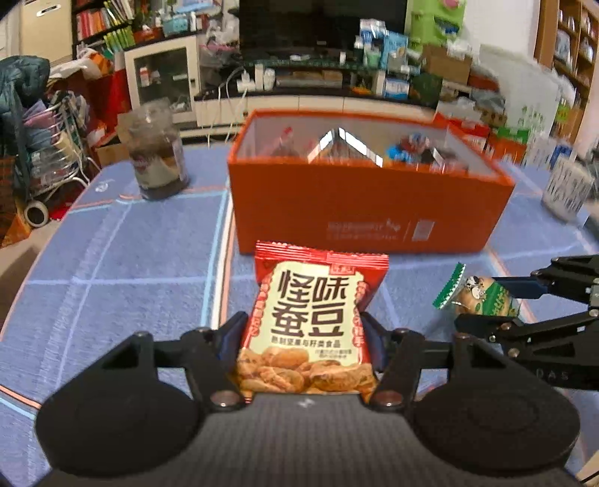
is the red foil bean packet at (x=315, y=318) further away than 7.5 inches from cam
Format: JSON
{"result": false}
is the spot at (x=294, y=332) further away than 10 inches from cam
Format: JSON
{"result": false}
is the orange cardboard box at (x=367, y=210) further away than 4 inches from cam
Format: JSON
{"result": true}
is the spot at (x=406, y=231) further away than 5.6 inches from cam
Format: JSON
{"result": true}
is the spot at (x=251, y=123) further away than 20 inches from cam
Format: JSON
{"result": false}
is the spot at (x=506, y=123) further away than 30 inches from cam
Format: JSON
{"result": true}
Need depth of the spot at (x=203, y=241) from the camera. Give it in inches. Format: JSON
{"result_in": 11.7}
